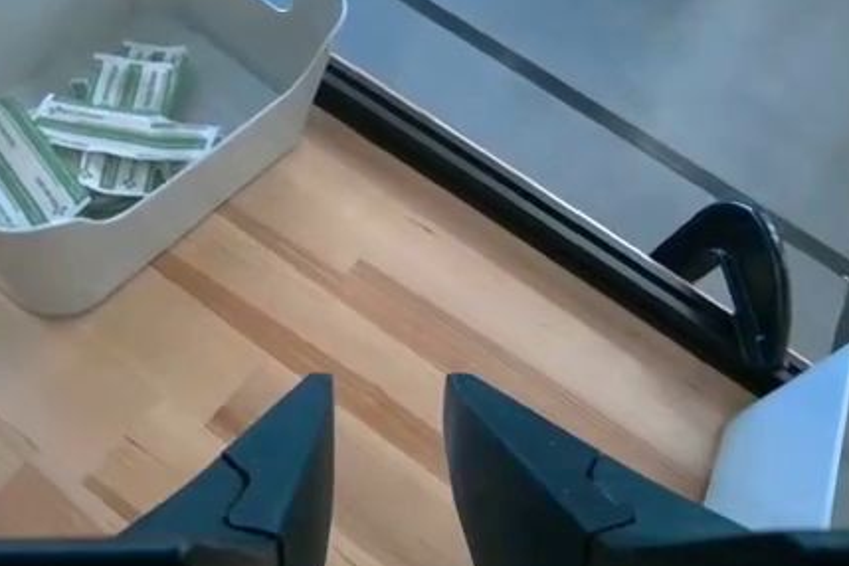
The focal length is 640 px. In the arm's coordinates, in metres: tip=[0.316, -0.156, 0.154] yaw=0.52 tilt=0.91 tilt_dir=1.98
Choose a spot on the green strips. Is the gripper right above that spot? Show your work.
Green strips: pixel (68, 135)
Where the gripper would land: (304, 550)
Offset right in the image ≈ -0.120 m
Offset up in the image ≈ 0.173 m
Image right, in the arm's axes = (cos(yaw), sin(yaw)) = (cos(0.52), sin(0.52)) = (0.868, 0.497)
Image up, in the arm's axes = (-sin(yaw), cos(yaw)) = (-0.497, 0.868)
Move = offset right * image right + offset up * image up = -0.120 * (0.868, 0.497) + 0.173 * (-0.497, 0.868) = (-0.190, 0.091) m
Goal = tip + move = (0.316, -0.156) + (-0.190, 0.091) = (0.126, -0.065) m
Distance to move = sqrt((-0.190)^2 + 0.091^2) = 0.211 m
Lined up (within 0.02 m)? 0.211 >= 0.02, so no
